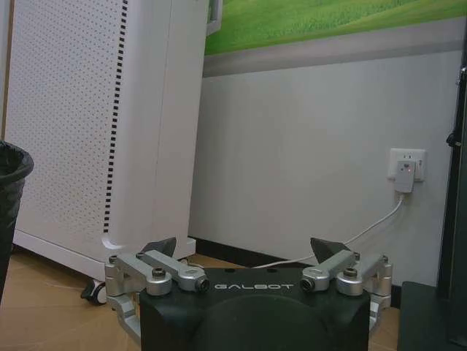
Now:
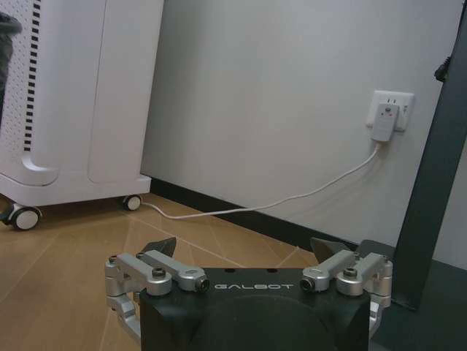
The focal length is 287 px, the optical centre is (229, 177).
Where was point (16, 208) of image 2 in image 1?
[96, 284]
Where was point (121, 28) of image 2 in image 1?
[173, 117]
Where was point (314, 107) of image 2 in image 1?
[339, 165]
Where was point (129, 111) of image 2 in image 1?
[179, 184]
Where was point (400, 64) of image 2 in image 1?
[409, 126]
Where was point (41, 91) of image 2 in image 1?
[118, 180]
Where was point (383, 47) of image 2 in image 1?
[392, 113]
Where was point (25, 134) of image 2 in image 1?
[104, 218]
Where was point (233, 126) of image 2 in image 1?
[264, 185]
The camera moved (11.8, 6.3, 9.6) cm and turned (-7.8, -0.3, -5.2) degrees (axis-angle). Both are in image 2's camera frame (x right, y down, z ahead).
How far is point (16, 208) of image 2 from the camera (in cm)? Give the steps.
Same point in image 1: (96, 284)
Lens distortion: small
Corrected for the turn = (96, 284) rotated by (7.8, 0.3, 5.2) degrees = (96, 230)
Parallax in x = 96 - 16 = 80 px
Pixels from centre = 96 - 229 = -133 px
Depth = (focal length × move right - pixels from centre × move ahead) / parallax = (287 × 11.8 - (-133) × 9.6) / 80 = (3386.6 - (-1276.8)) / 80 = 4663.4 / 80 = 58.3 cm
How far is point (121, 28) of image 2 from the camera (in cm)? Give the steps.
Same point in image 1: (173, 117)
Lens distortion: small
Corrected for the turn = (173, 117) rotated by (7.8, 0.3, 5.2) degrees = (180, 70)
Parallax in x = 180 - 121 = 59 px
Pixels from centre = 180 - 229 = -49 px
Depth = (focal length × move right - pixels from centre × move ahead) / parallax = (287 × 11.8 - (-49) × 9.6) / 59 = (3386.6 - (-470.4)) / 59 = 3857 / 59 = 65.4 cm
